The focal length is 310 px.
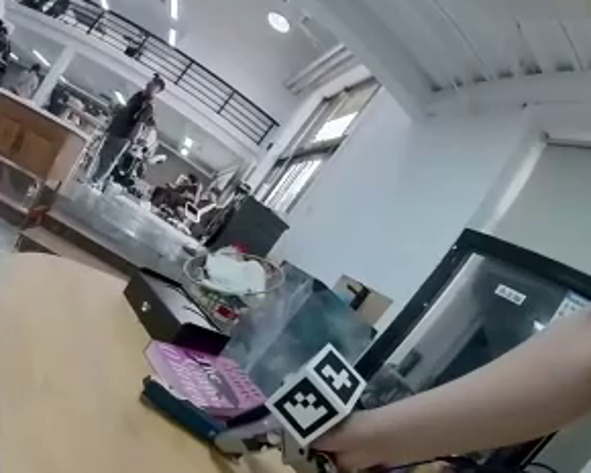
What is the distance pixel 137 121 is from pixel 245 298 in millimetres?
3338

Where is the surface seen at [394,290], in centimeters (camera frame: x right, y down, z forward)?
(61.2, 30.6, 191.8)

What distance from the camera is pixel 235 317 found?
1.903 meters

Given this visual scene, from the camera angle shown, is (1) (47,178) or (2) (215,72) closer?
(1) (47,178)

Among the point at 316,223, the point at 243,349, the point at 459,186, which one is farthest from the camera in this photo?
the point at 316,223

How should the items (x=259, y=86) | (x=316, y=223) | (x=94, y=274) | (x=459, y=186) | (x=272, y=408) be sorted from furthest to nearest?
1. (x=259, y=86)
2. (x=316, y=223)
3. (x=459, y=186)
4. (x=94, y=274)
5. (x=272, y=408)

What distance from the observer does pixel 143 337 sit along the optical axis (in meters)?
0.518

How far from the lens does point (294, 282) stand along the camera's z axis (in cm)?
166.7

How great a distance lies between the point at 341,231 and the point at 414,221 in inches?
30.08

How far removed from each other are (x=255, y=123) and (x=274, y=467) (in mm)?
8041

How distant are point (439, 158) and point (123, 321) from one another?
252.5cm

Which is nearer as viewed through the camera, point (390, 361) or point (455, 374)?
point (455, 374)

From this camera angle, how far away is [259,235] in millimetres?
2921

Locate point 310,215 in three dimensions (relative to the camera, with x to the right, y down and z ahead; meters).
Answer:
(0.165, -0.233, 3.526)

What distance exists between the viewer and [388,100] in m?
3.868

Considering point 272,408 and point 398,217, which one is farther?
point 398,217

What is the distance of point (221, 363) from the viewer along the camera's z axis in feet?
1.893

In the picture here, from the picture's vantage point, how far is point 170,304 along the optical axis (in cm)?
58.1

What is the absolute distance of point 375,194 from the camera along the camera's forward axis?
2803 millimetres

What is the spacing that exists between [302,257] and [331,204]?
0.662 m

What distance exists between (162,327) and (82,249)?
5.565 ft

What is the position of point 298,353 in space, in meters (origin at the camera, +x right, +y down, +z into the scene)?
(0.032, 0.594, 1.529)

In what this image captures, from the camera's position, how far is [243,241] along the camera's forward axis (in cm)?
284.0
